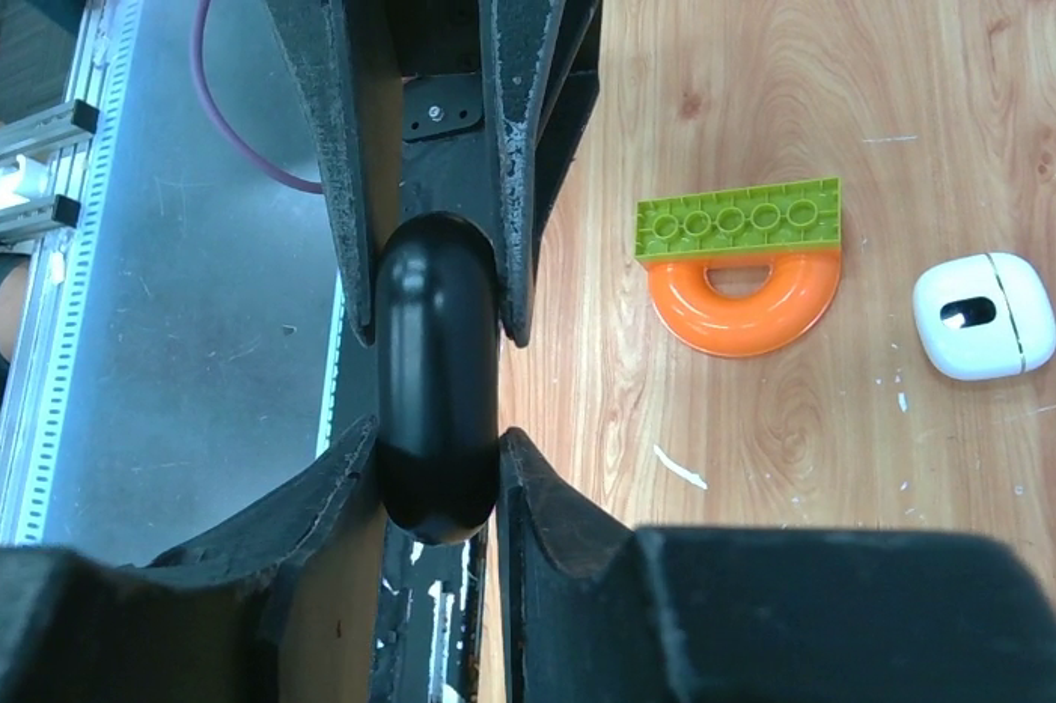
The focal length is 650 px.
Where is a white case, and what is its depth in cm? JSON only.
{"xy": [985, 312], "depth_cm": 26.8}
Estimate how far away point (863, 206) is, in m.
0.321
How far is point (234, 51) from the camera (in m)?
0.607
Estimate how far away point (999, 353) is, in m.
0.265
